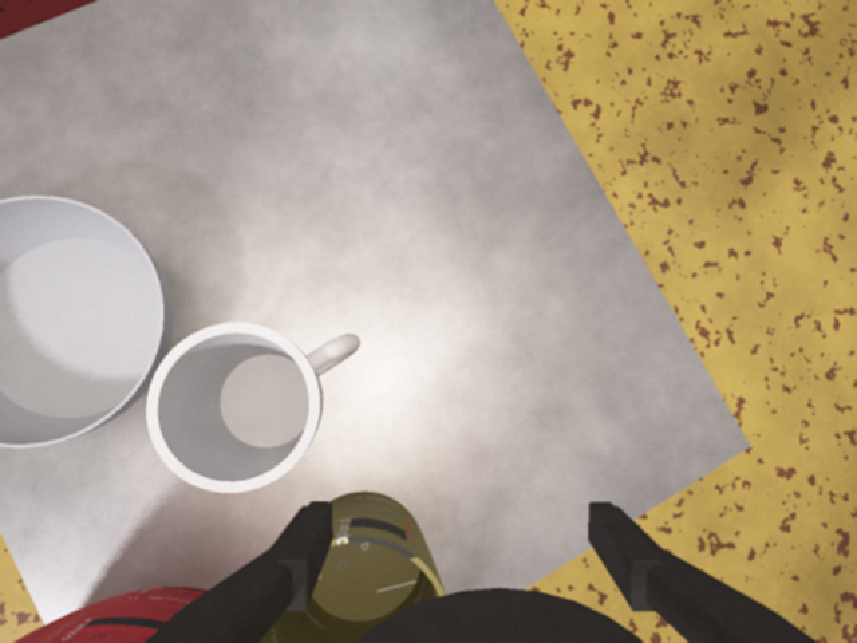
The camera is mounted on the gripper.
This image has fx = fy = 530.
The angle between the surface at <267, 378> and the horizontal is 0 deg.
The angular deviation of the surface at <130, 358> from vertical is 90 deg.
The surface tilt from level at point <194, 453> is 87 deg.
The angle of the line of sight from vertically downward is 8 deg.
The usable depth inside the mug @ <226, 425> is 74 millimetres.
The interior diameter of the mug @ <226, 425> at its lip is 69 millimetres.
